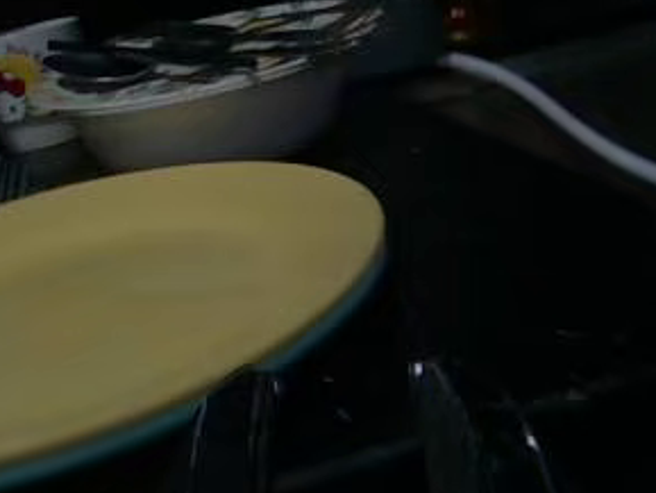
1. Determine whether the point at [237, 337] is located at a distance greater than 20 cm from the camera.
Yes
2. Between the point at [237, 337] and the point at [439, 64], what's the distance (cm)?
45.2
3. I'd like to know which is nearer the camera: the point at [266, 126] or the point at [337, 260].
point at [337, 260]
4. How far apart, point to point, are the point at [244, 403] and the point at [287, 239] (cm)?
20.8
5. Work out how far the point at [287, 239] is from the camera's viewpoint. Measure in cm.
30.6
